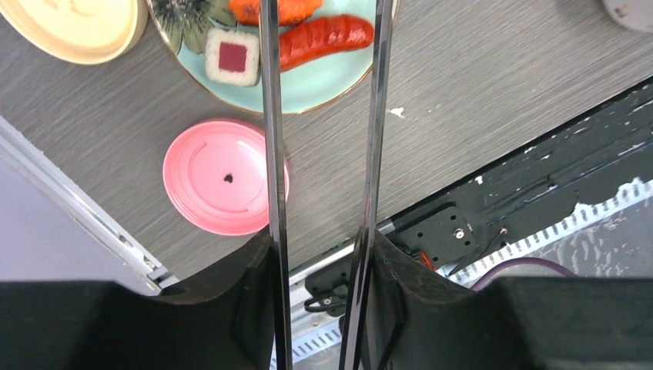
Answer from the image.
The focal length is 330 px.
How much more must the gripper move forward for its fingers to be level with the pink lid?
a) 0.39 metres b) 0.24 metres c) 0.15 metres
c) 0.15 metres
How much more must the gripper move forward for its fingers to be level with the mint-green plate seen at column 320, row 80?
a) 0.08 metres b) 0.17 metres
b) 0.17 metres
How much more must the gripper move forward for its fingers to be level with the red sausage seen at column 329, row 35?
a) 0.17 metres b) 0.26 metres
a) 0.17 metres
